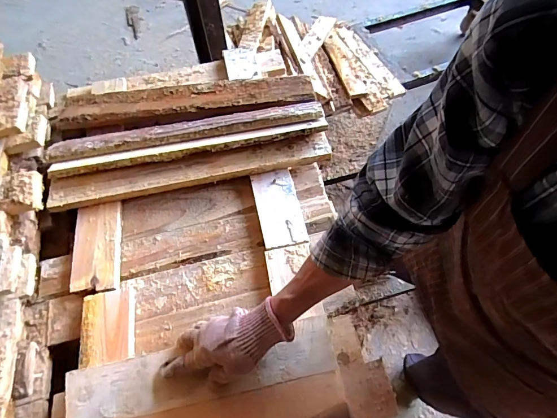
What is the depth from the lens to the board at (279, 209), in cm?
63.5
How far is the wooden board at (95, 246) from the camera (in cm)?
61.2
